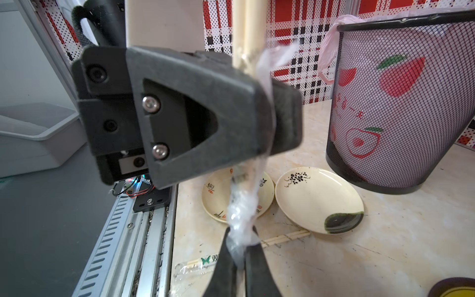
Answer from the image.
Prompt: The cream plate located at 317,198, relative to the gripper: left side or right side?
Response: Right, judging by the image.

Prompt: Along the approach axis, how far is the cream plate located at 317,198 ahead of the jaws? No need to be exact.
Response: Still 19 cm.

